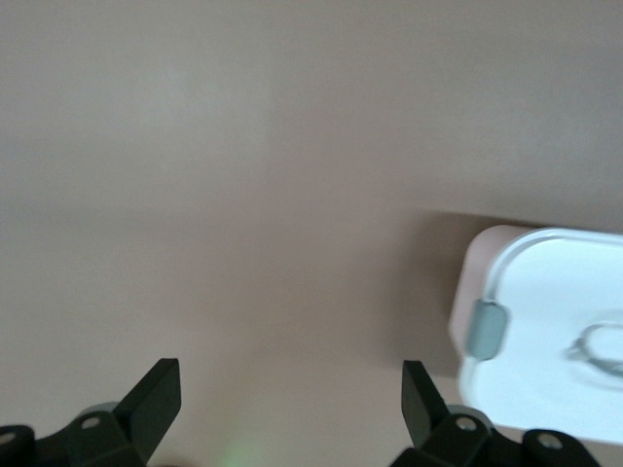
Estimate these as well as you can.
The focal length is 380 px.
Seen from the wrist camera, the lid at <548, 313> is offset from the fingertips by 25.7 cm right.
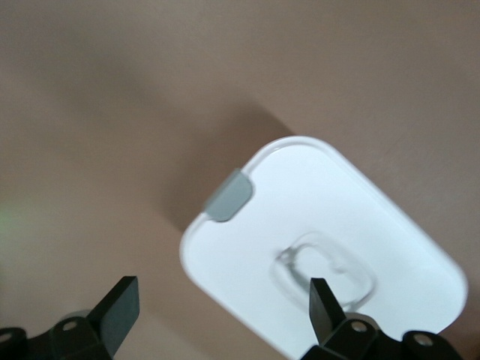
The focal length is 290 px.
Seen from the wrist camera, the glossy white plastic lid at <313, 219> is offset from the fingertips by 9.3 cm right.
